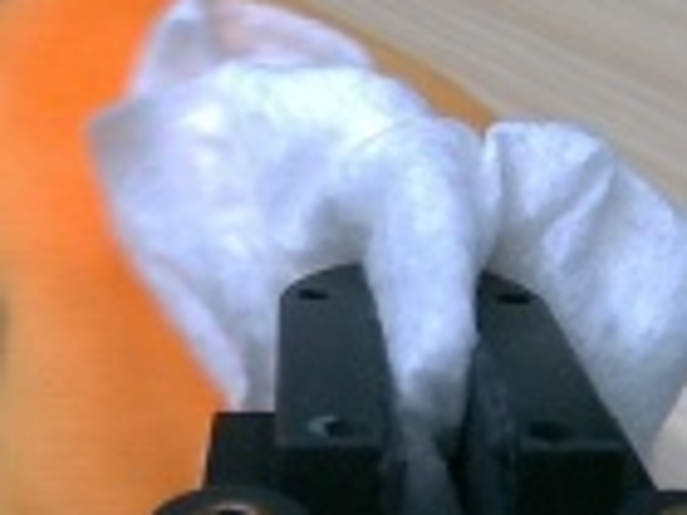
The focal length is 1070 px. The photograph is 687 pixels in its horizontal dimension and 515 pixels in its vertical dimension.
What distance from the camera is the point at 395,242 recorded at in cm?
9.8

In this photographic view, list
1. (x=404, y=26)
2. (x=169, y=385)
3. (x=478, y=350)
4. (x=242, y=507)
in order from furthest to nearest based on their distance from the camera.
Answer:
(x=404, y=26), (x=169, y=385), (x=478, y=350), (x=242, y=507)

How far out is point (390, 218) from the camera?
9.9 centimetres

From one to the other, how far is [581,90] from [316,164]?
0.734 ft

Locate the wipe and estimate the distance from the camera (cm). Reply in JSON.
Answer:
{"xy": [360, 179], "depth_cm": 10.4}

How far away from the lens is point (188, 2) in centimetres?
15.1

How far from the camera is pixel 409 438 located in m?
0.089

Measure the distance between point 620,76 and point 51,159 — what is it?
0.227m

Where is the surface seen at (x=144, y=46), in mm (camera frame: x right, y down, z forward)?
(-28, -29, 148)

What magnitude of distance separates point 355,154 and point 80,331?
1.41 inches

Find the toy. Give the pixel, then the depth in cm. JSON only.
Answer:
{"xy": [17, 350], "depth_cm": 11.2}

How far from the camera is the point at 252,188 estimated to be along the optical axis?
0.117 m

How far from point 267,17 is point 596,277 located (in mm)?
65

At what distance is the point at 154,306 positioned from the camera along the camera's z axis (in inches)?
4.74

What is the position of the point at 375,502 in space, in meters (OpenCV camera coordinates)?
(0.002, 0.017, 0.074)

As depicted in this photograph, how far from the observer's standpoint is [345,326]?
3.58 inches

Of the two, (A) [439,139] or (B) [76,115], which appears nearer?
(A) [439,139]

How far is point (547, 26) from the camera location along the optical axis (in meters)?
0.346

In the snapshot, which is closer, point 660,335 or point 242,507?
point 242,507
